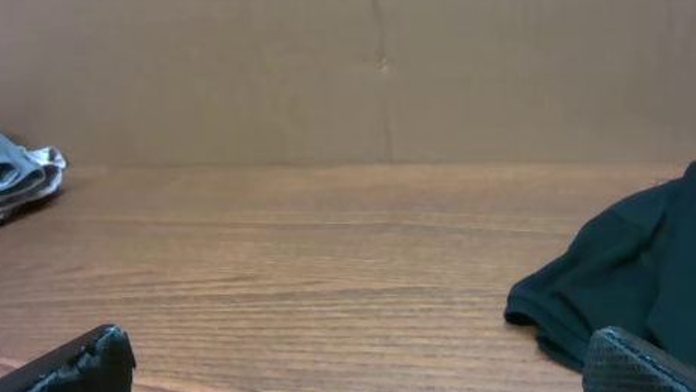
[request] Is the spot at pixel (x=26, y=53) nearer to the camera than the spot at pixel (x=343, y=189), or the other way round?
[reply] The spot at pixel (x=343, y=189).
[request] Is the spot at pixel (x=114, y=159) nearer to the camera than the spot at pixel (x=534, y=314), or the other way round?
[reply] The spot at pixel (x=534, y=314).
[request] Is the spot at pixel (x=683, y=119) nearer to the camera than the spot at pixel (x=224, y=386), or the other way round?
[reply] The spot at pixel (x=224, y=386).
